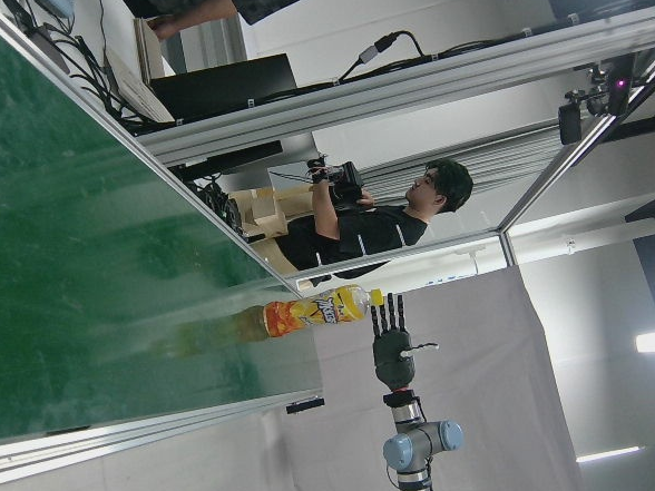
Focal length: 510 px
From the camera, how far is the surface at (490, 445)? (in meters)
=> 1.700 meters.
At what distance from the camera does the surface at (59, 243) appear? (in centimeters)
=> 31.6 centimeters.
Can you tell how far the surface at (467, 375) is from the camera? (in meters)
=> 1.764 meters.
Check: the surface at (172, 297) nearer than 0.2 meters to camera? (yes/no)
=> No.
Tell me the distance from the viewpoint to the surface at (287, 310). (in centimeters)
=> 102.9 centimeters.
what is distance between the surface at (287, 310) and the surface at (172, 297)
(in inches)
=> 21.2 inches.
